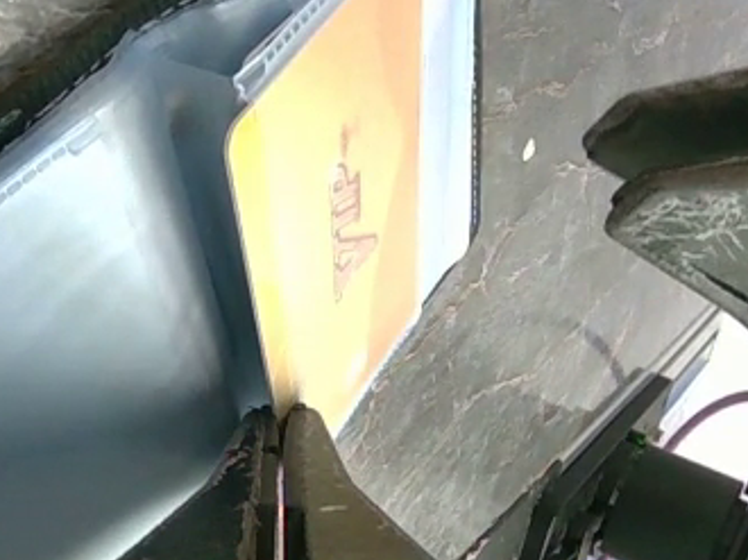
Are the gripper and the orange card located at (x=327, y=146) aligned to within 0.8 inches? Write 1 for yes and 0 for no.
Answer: 0
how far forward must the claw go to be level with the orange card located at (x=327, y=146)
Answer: 0.018 metres or so.
